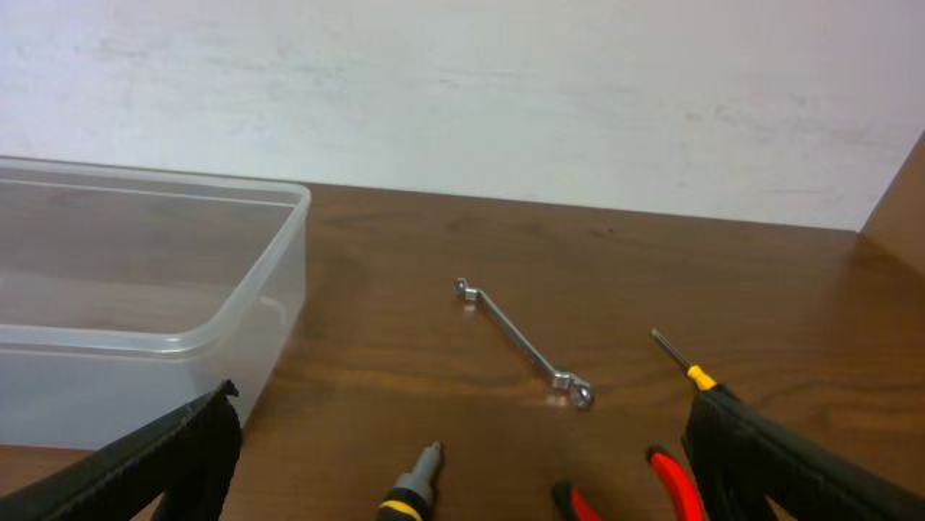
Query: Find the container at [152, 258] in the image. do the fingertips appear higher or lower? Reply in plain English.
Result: The fingertips are lower in the image.
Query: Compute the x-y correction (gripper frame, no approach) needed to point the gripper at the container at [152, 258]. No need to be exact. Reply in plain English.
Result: Shift 10 inches left and 3 inches down.
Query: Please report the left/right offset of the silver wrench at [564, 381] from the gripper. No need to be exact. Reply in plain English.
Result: About 3 inches right.
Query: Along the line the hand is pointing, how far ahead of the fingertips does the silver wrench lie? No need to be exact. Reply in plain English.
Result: 8 inches along the approach axis.
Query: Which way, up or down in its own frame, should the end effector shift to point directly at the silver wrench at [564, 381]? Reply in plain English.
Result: The gripper should go down.
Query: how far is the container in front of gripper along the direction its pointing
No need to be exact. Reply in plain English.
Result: Still 11 inches.
